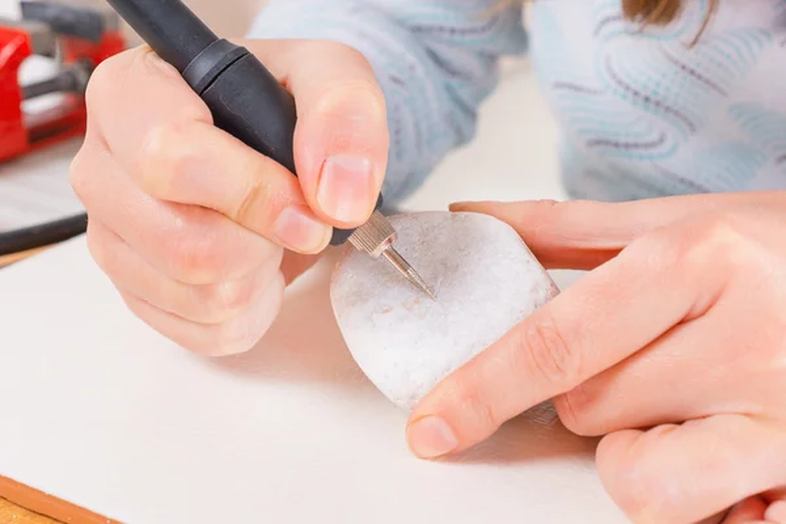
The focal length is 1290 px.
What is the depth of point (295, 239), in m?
0.292
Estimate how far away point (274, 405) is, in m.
0.318
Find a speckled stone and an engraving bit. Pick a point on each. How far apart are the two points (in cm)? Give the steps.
Speckled stone: at (448, 322), depth ≈ 30.8 cm
Engraving bit: at (384, 248), depth ≈ 30.6 cm
Gap across the image ≈ 2.3 cm
Depth gap = 30.8 − 30.6 = 0.2 cm
Straight-line distance = √(gap across the image² + depth gap²) = √(2.3² + 0.2²) = 2.3 cm
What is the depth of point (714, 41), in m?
0.389
